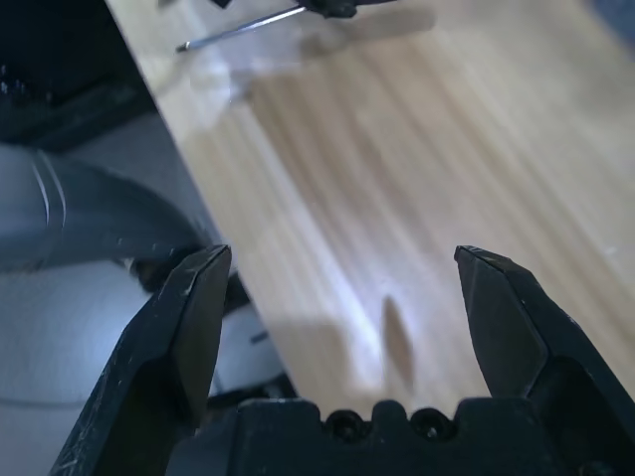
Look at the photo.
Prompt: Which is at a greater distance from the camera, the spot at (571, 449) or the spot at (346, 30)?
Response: spot at (346, 30)

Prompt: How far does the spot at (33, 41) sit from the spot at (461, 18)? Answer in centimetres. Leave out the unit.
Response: 87.4

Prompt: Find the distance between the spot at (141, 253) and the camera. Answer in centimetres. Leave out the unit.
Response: 41.6

